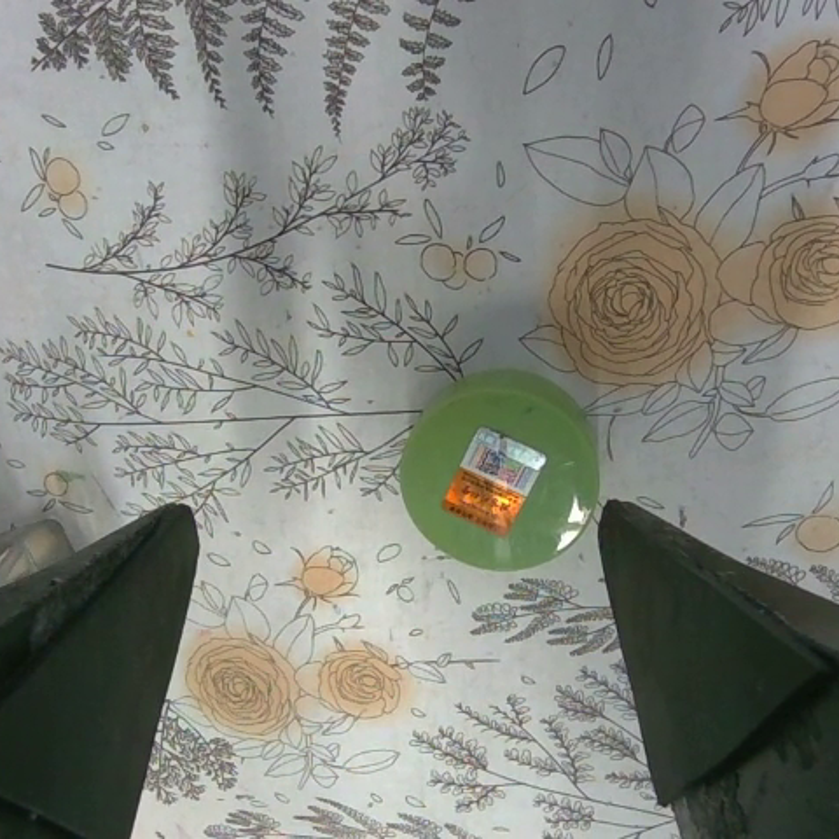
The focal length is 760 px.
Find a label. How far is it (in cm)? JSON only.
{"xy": [499, 471], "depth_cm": 18.5}
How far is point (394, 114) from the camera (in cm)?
18.1
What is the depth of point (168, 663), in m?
0.132
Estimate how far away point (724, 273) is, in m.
0.177
